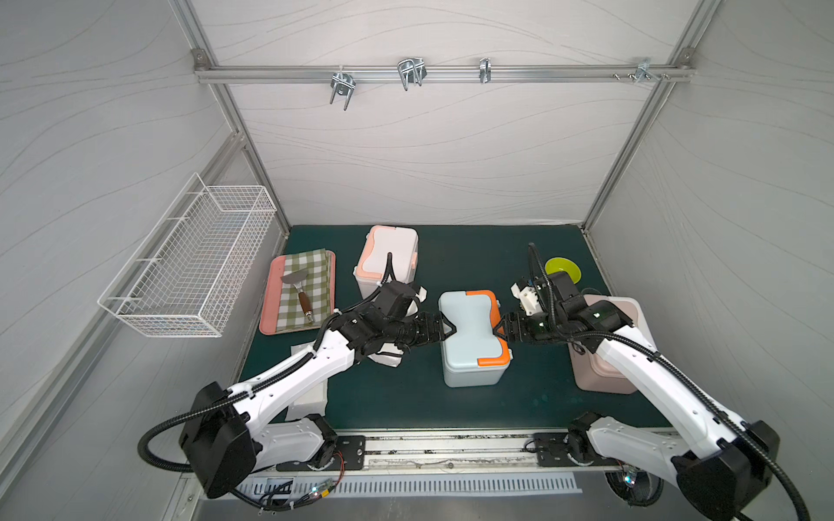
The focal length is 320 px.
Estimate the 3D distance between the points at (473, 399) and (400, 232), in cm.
52.6
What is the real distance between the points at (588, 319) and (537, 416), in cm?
42.5
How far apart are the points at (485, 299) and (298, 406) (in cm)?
55.8
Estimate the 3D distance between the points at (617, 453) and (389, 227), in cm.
79.3
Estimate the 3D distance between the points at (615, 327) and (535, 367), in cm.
38.7
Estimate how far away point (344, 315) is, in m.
0.589
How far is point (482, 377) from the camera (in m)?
0.824
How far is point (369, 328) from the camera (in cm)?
56.6
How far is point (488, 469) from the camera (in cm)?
73.2
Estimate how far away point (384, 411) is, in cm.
80.3
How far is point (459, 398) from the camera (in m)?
0.837
